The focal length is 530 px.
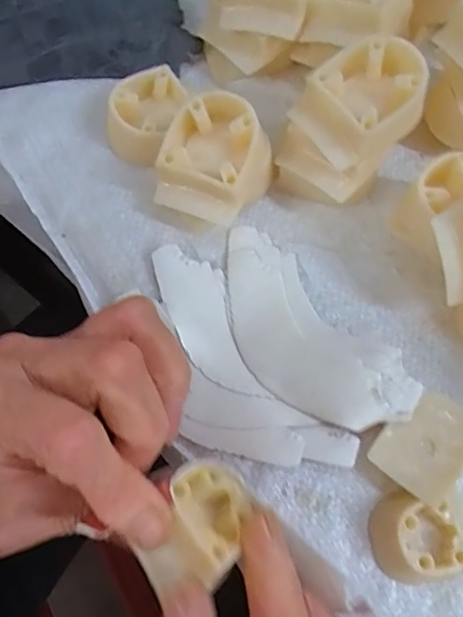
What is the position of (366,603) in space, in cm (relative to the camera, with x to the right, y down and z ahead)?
(6.0, 13.0, 23.2)

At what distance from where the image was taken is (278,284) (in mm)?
272

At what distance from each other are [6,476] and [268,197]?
201mm

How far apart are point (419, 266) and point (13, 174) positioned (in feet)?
0.751

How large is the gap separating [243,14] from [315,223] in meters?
0.121

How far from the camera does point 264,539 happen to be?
15.8cm

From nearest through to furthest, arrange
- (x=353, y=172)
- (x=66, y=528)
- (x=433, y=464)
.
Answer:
(x=66, y=528)
(x=433, y=464)
(x=353, y=172)

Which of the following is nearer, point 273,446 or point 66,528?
point 66,528

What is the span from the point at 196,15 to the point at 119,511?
0.320 metres

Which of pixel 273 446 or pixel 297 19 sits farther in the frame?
pixel 297 19

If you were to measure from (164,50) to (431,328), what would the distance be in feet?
0.742

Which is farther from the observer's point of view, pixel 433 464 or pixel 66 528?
pixel 433 464

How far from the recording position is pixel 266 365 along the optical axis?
0.834ft

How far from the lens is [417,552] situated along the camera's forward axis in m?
0.222

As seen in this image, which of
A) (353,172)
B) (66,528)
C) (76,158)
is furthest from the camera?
(76,158)

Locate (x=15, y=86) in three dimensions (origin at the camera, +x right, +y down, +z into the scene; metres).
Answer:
(-0.129, -0.132, 0.315)

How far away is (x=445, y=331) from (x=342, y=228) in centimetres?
7.7

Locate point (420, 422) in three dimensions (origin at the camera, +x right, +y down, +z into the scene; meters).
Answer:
(0.087, 0.053, 0.244)

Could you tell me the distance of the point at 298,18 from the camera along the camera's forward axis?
0.958ft

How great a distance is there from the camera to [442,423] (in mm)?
243

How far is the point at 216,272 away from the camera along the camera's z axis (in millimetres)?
277

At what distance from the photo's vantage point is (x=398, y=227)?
11.46 inches

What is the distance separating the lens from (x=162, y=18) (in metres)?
0.331
